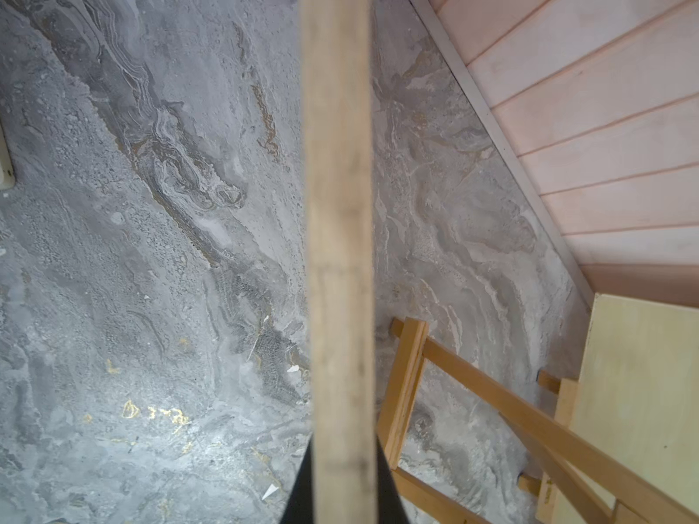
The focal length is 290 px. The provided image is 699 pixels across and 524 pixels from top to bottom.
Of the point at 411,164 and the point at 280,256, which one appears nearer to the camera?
the point at 280,256

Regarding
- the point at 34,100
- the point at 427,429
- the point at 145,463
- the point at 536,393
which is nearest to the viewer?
the point at 34,100

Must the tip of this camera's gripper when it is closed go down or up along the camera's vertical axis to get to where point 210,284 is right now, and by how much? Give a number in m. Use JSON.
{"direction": "up", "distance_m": 0.031}

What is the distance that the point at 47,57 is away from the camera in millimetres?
241

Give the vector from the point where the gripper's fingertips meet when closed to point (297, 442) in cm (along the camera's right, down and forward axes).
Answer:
(-5.9, 13.9, 23.4)

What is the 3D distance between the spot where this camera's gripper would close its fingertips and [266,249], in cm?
23.7

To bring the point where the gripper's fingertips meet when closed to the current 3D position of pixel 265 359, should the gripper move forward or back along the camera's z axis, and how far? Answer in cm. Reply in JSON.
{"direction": "forward", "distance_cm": 21.7}

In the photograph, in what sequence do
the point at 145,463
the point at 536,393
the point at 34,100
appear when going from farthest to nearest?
1. the point at 536,393
2. the point at 145,463
3. the point at 34,100

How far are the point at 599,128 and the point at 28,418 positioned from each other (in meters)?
0.615

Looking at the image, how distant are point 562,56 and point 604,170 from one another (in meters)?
0.138

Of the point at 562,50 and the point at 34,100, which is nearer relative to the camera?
the point at 34,100

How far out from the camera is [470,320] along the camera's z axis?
397 mm

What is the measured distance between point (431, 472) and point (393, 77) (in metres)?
0.471

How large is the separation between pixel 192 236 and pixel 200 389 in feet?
0.469

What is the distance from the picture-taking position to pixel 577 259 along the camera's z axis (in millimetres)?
478

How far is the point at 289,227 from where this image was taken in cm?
31.2

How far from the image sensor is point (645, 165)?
322 millimetres

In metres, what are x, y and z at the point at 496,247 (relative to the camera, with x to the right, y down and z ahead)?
(0.201, -0.018, 0.405)

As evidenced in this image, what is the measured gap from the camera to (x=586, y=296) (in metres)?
0.475

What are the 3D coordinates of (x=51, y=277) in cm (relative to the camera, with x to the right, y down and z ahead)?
(-25.4, 1.3, 24.8)

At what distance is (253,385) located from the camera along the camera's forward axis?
12.13 inches

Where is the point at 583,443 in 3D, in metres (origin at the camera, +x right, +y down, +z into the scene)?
(0.169, 0.123, 0.211)

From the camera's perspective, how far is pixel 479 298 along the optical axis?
1.312 feet

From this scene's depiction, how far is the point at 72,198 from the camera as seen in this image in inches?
9.86

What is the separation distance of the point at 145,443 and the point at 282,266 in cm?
20.4

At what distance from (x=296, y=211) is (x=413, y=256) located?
15.1cm
